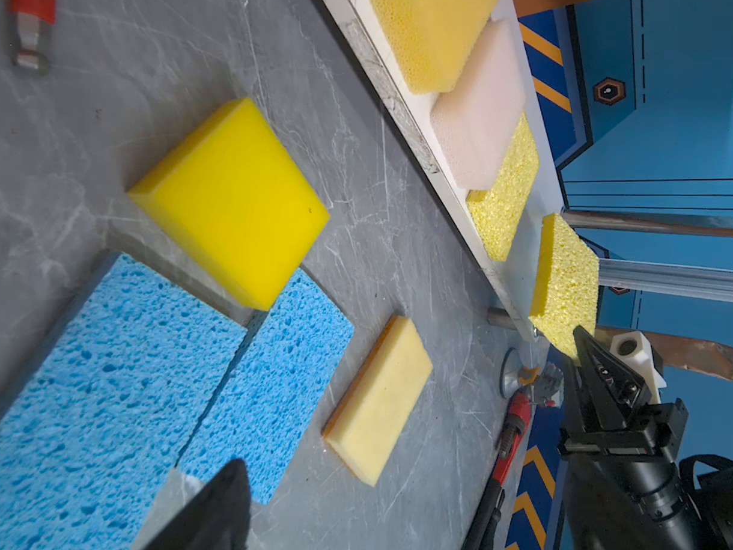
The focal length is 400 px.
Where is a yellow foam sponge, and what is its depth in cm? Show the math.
Pixel: (229, 198)
Edge pixels: (191, 257), (290, 158)
Size in pixels = sqrt((290 - 191)^2 + (257 - 158)^2) = 140 px
Physical size: about 7.2 cm
Distance = focal length * physical size / size in pixels = 400 * 7.2 / 140 = 20.6 cm
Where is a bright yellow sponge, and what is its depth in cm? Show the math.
Pixel: (497, 205)
Edge pixels: (482, 240), (526, 117)
Size in pixels = sqrt((526 - 482)^2 + (240 - 117)^2) = 131 px
Physical size: about 12.5 cm
Distance = focal length * physical size / size in pixels = 400 * 12.5 / 131 = 38.2 cm
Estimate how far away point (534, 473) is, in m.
0.80
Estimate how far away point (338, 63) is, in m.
0.29
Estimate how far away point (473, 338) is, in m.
0.52
